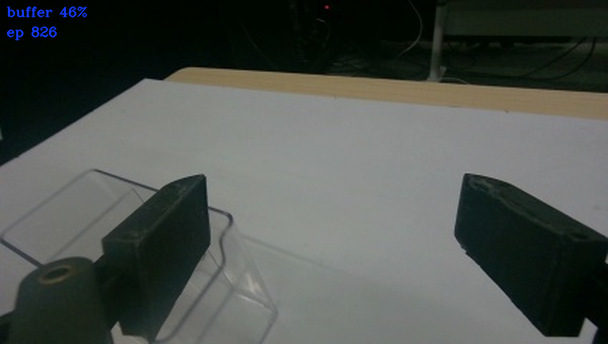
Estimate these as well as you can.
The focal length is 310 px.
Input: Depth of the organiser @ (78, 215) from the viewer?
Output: 33.7 cm.
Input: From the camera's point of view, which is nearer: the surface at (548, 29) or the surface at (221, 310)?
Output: The surface at (221, 310).
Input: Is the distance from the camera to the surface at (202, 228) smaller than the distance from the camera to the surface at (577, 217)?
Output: Yes.
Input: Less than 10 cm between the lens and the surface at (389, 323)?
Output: No.
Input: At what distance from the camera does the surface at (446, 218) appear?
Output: 24.4 cm.
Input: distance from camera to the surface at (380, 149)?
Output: 31.8 cm.
